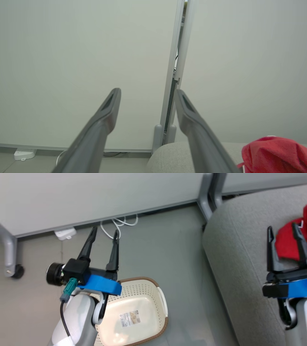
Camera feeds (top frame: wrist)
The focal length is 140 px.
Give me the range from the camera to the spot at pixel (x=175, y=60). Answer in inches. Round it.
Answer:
About 25 in
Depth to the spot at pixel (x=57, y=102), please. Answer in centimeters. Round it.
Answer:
About 62 cm
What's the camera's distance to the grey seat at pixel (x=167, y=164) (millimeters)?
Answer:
About 360 mm
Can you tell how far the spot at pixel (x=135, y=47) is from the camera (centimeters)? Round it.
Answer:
About 59 cm
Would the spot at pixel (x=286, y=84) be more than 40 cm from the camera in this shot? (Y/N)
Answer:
Y
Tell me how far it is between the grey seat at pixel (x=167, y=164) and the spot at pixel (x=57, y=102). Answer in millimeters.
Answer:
About 565 mm
